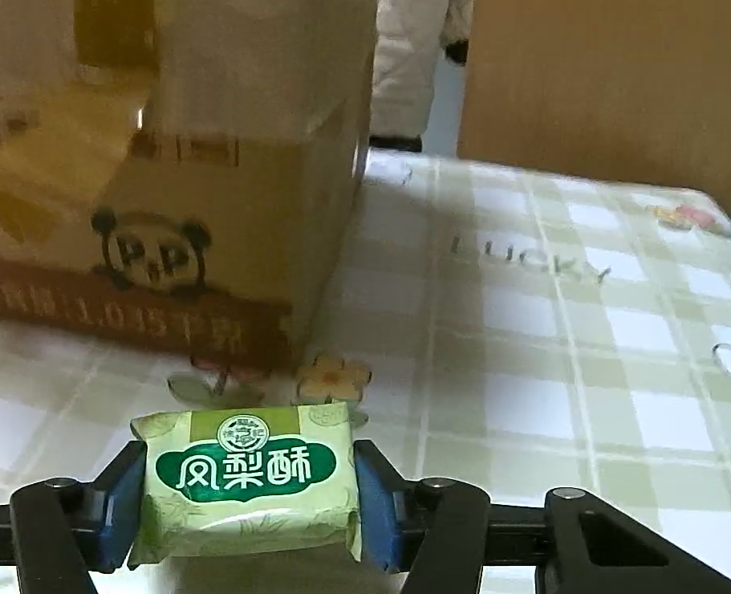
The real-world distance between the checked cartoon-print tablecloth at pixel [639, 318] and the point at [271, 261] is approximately 7.8 inches.
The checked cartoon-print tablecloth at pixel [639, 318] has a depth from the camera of 11.5 inches.
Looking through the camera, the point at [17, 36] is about 6.3 inches away.
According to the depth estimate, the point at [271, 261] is 8.0 inches from the camera.
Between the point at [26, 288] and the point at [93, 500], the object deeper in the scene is the point at [26, 288].
